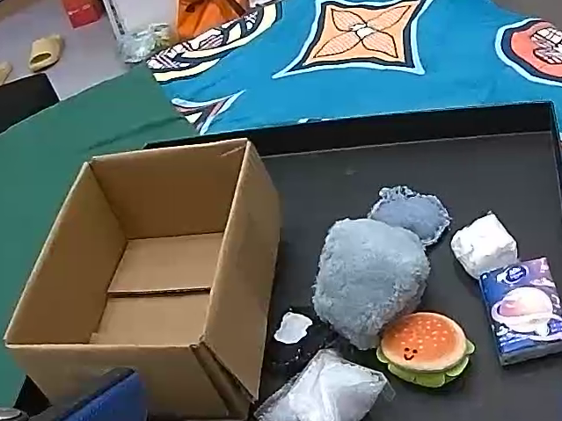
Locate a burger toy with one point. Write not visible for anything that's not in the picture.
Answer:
(423,345)
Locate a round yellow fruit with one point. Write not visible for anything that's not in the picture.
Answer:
not visible
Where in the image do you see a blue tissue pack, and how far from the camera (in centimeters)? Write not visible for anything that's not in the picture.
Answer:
(528,309), 43 centimeters
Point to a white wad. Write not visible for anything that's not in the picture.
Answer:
(482,241)
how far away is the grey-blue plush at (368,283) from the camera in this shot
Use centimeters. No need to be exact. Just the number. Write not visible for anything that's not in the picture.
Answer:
42
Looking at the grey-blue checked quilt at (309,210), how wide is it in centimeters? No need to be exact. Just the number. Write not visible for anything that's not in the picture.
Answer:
not visible
